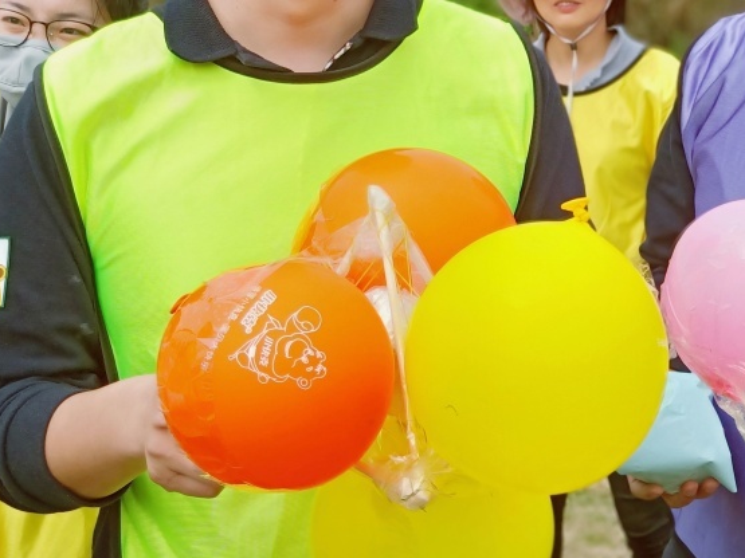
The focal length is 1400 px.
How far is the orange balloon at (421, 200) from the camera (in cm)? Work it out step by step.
Edges: (306, 256), (462, 161)
Real size ≈ 17.5 cm
Size in the image = √((462 − 306)² + (256 − 161)²) = 183 px
Depth = focal length × real size / size in the image = 1400 × 17.5 / 183 = 133.9 cm
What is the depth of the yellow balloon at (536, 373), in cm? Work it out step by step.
Edges: (538, 222), (538, 494)
Real size ≈ 22.9 cm
Size in the image = 494 − 222 = 272 px
Depth = focal length × real size / size in the image = 1400 × 22.9 / 272 = 117.9 cm
